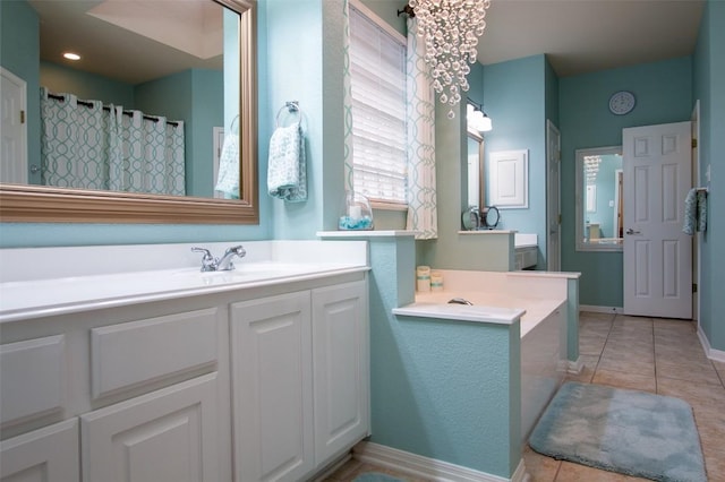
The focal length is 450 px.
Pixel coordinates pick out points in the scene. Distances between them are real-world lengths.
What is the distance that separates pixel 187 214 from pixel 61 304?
94 cm

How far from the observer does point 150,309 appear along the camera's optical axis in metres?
1.07

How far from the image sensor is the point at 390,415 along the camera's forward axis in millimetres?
1860

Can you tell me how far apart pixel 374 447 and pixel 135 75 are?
1761 millimetres

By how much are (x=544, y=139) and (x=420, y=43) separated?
7.15 feet

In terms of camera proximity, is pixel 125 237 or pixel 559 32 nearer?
pixel 125 237

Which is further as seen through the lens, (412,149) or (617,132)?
(617,132)

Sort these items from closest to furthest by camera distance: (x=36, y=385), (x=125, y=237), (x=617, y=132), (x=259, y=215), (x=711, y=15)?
(x=36, y=385), (x=125, y=237), (x=259, y=215), (x=711, y=15), (x=617, y=132)

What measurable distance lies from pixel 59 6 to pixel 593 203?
5367 mm

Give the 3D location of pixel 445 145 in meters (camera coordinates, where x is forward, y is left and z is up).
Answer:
(3.34, -0.62, 0.72)

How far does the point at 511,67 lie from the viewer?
478 centimetres

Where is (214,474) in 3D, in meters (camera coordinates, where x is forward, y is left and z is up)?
(1.22, 0.40, -0.64)

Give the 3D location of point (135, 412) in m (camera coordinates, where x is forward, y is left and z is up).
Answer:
(1.03, 0.52, -0.40)

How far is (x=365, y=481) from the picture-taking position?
1.71m

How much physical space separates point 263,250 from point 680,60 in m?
5.17

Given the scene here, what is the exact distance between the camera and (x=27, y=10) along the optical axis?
1372 mm

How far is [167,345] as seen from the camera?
3.60 ft

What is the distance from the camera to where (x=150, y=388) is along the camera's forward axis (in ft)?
3.50

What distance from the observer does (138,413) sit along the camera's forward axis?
3.40 feet

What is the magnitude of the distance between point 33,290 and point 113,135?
0.67 m

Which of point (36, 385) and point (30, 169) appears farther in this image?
point (30, 169)

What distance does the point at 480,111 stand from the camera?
435 centimetres

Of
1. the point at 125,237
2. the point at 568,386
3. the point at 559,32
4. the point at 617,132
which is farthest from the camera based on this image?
the point at 617,132
